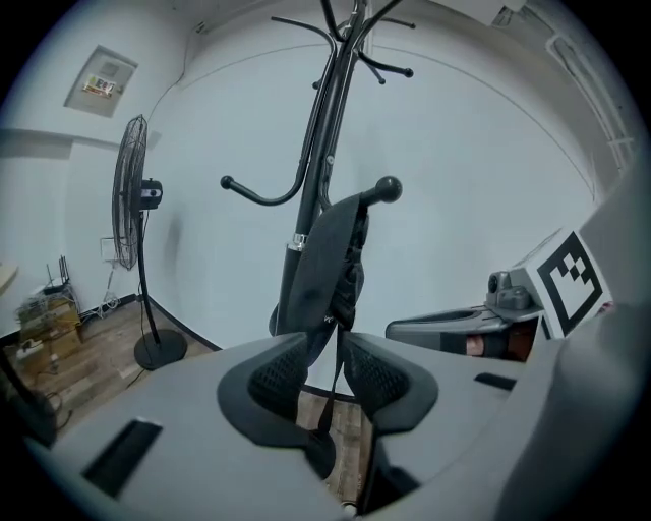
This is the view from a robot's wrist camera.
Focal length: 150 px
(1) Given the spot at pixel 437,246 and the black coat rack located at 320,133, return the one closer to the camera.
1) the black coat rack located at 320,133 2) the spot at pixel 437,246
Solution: 1) the black coat rack located at 320,133
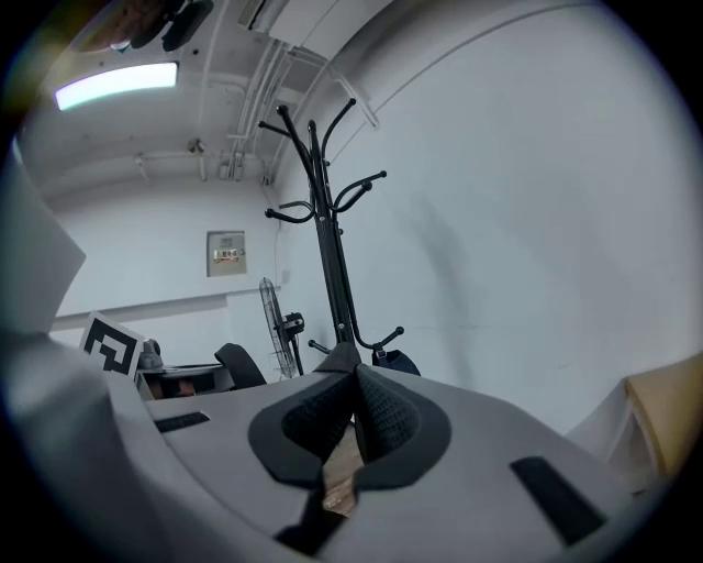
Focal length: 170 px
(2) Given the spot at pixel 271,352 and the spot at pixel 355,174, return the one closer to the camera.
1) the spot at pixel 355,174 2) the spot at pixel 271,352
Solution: 1) the spot at pixel 355,174
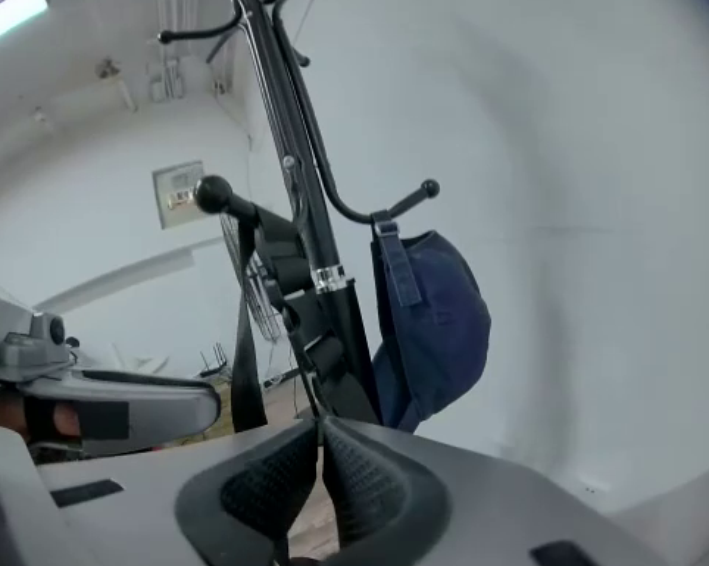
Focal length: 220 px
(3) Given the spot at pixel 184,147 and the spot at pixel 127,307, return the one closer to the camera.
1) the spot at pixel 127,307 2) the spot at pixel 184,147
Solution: 1) the spot at pixel 127,307
